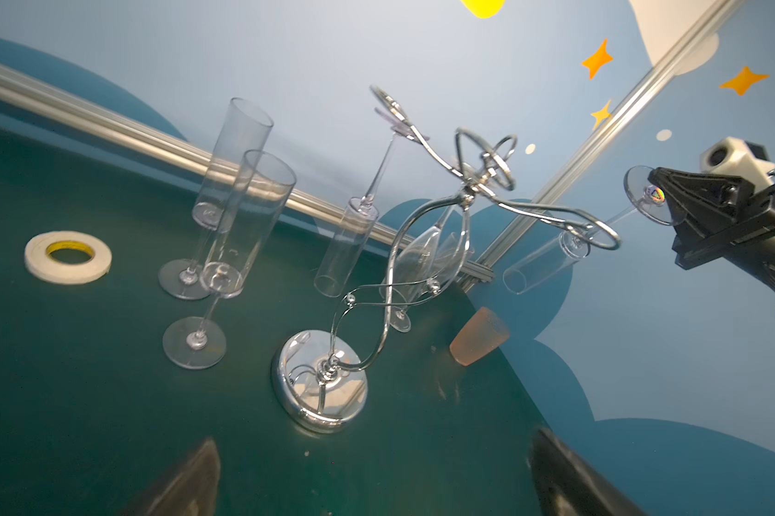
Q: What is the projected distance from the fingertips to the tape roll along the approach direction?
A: ~24.0 centimetres
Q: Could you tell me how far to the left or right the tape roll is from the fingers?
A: left by 33.7 centimetres
